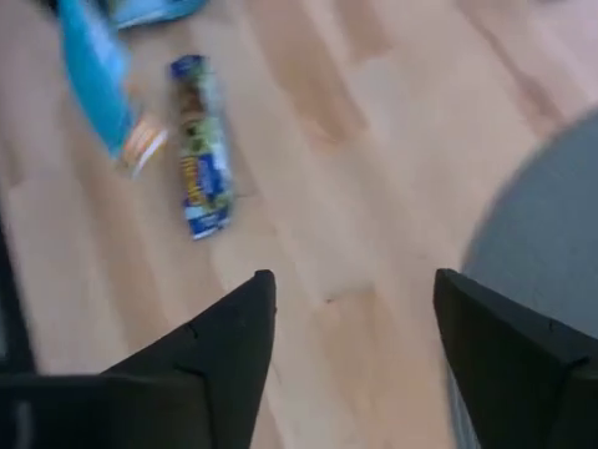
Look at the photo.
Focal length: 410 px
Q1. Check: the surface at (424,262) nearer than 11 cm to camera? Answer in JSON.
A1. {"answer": false}

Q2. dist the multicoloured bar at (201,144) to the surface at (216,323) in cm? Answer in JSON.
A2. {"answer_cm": 21.8}

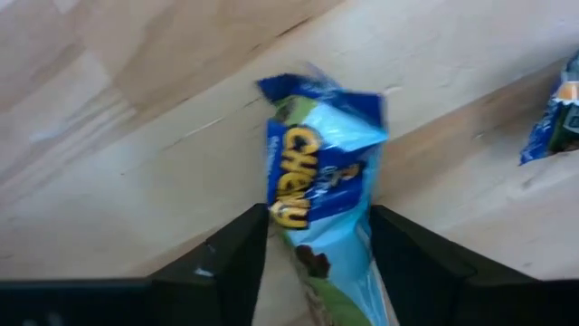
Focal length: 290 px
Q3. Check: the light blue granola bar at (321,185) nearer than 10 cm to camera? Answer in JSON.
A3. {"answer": true}

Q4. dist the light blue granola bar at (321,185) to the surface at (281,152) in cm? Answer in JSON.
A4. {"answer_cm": 1.5}

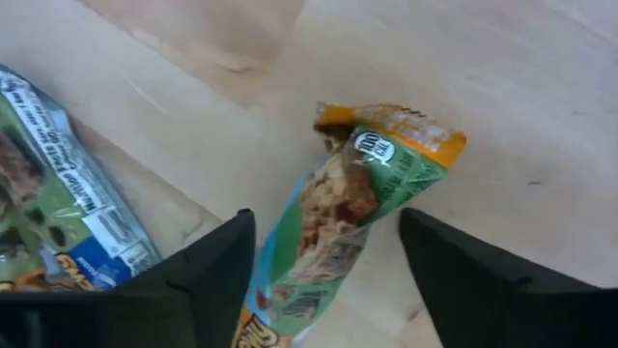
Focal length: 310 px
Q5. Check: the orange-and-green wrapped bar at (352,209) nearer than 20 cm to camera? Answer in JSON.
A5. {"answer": true}

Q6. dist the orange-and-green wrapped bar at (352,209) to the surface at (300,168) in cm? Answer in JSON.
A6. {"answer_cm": 3.2}

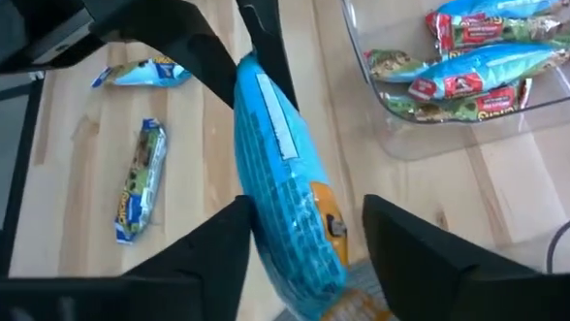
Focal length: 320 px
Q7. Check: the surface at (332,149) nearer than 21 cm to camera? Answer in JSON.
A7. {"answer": false}

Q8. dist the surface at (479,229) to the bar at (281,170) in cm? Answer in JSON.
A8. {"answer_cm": 23.2}

